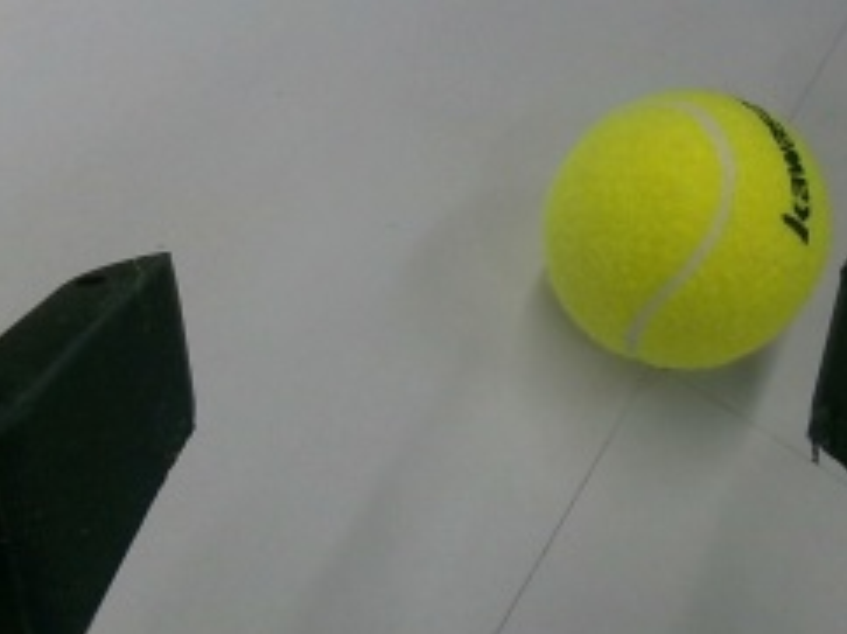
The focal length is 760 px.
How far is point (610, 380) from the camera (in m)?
0.208
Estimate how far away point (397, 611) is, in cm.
17.4
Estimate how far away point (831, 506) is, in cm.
19.9
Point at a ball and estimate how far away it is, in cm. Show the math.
Pixel: (684, 232)
Edge pixels: (561, 167), (811, 293)
Size in the image = sqrt((811 - 561)^2 + (293 - 167)^2) = 280 px
Actual size: about 6.3 cm
Depth = focal length * actual size / size in the image = 760 * 6.3 / 280 = 17.1 cm
